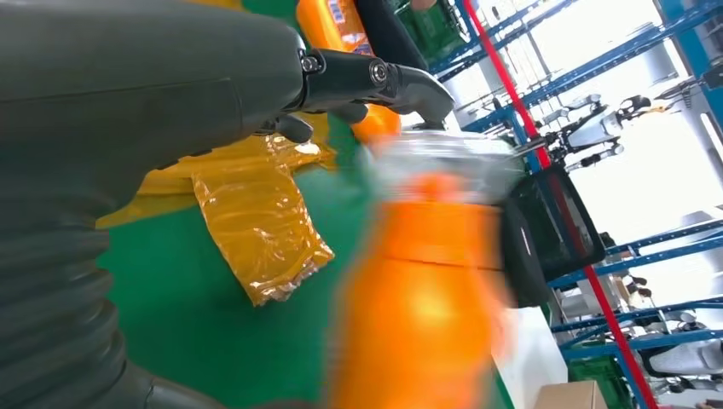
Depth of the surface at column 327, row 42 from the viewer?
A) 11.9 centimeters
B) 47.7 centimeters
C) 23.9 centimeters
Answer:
B) 47.7 centimeters
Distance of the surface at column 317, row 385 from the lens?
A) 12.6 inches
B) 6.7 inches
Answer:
A) 12.6 inches
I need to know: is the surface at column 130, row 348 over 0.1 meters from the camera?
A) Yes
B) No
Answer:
A) Yes
